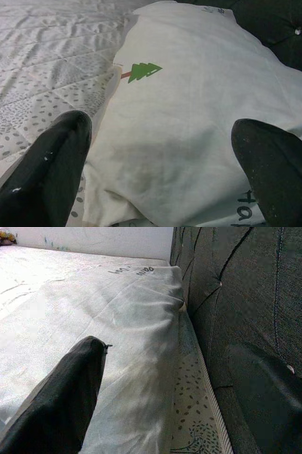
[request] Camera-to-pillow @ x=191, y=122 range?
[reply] 23.8 cm.
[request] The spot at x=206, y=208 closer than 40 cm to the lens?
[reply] Yes.
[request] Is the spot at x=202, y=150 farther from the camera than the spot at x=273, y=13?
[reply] No.
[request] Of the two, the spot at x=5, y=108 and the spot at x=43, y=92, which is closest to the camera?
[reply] The spot at x=5, y=108.
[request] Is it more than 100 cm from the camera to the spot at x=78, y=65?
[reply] No.
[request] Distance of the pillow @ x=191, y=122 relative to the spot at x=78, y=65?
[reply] 37.7 cm.
